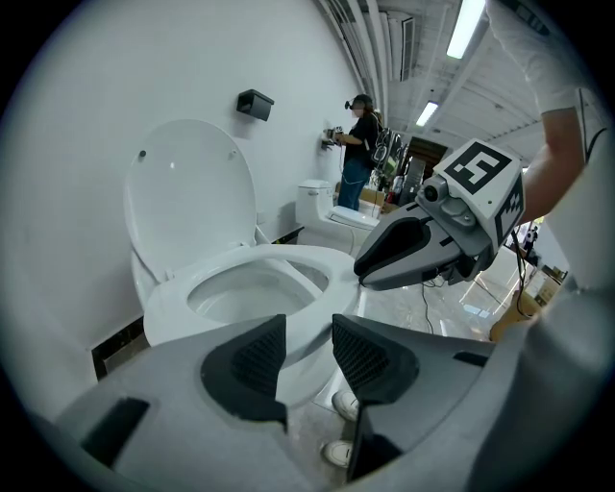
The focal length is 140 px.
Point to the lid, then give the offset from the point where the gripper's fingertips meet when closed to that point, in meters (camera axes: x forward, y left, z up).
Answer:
(187, 183), offset (0.194, 0.325, 0.217)

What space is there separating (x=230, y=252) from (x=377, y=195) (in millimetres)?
2158

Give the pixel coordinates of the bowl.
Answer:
(287, 361)

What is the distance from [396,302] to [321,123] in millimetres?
1821

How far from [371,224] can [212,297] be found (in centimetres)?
101.4

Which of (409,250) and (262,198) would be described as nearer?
(409,250)

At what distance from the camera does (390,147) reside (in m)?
1.084

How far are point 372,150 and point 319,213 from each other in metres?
0.821

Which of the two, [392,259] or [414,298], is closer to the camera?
[392,259]

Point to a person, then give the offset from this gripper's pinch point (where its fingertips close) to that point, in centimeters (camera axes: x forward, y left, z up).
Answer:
(361,144), offset (105.2, -50.8, 99.8)

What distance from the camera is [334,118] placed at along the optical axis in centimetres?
146.4

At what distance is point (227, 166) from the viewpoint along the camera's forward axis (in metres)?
0.379

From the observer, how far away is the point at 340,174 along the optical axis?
7.693 ft

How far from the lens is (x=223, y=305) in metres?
0.391

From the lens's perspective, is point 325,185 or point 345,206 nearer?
point 325,185

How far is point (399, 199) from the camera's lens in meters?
3.855

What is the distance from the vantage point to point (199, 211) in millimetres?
348

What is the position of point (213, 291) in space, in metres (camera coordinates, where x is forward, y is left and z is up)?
(0.376, 0.277, -0.141)

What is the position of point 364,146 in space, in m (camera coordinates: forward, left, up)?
(1.157, -0.540, 0.922)

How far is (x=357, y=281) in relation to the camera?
146mm
